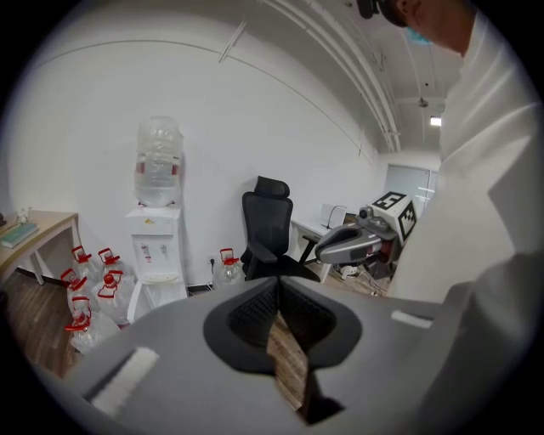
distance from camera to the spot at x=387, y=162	247.6 centimeters
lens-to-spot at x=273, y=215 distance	114.2 centimeters
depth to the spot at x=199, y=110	69.2 centimeters
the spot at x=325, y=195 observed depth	166.1 centimeters
